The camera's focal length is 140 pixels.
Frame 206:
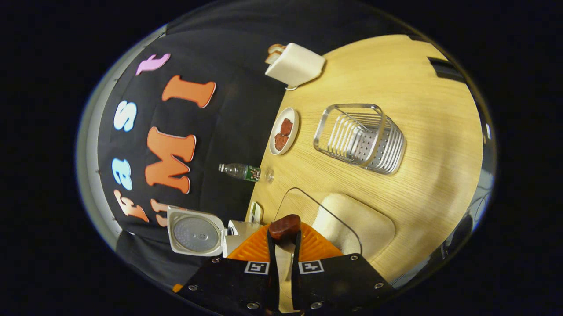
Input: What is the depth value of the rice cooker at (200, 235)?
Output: 402 mm
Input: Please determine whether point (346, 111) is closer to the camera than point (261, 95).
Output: Yes
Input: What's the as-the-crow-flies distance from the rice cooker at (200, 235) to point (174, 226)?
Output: 114 mm
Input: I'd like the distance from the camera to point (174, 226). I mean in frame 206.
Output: 339 mm
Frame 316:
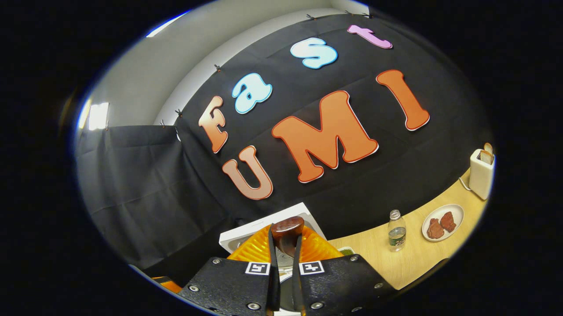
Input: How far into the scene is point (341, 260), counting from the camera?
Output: 62 mm
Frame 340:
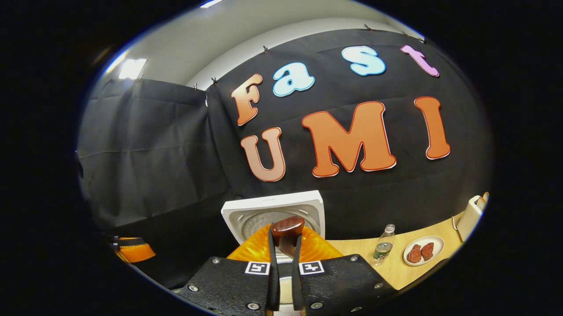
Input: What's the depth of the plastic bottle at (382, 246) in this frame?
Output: 270 mm
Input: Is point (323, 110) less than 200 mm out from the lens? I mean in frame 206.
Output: No
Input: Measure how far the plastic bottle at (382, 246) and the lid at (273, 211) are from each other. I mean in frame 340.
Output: 372 mm
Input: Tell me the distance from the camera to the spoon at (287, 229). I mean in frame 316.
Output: 109 mm
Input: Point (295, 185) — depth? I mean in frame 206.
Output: 412 mm
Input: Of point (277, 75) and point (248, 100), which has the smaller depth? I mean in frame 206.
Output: Point (277, 75)
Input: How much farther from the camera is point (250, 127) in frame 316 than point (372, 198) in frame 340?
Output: 163 mm
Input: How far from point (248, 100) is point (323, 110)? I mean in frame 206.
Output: 443 mm
